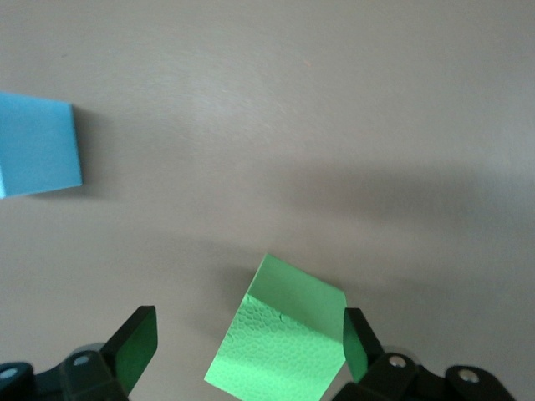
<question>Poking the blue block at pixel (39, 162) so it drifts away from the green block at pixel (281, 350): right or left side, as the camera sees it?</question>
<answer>right</answer>
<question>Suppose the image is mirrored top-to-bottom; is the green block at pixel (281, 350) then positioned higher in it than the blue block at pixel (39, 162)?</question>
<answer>yes</answer>
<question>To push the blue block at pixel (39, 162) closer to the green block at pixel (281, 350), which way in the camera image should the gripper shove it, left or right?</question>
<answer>right</answer>
